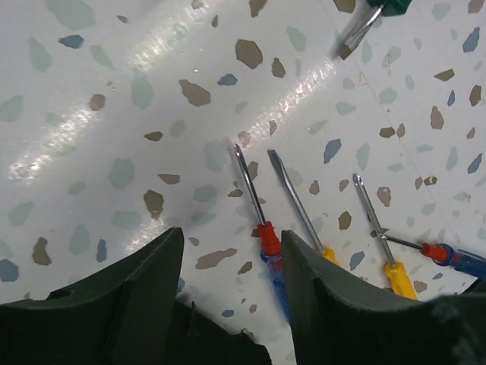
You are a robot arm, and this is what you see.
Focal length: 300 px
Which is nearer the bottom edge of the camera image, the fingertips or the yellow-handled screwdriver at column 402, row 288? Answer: the yellow-handled screwdriver at column 402, row 288
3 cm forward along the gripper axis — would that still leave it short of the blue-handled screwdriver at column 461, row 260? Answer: yes
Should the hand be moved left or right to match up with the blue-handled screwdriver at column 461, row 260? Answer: right
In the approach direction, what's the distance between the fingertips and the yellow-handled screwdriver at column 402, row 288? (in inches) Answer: 0.9 in
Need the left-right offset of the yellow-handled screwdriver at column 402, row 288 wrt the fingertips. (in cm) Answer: right by 14.5 cm
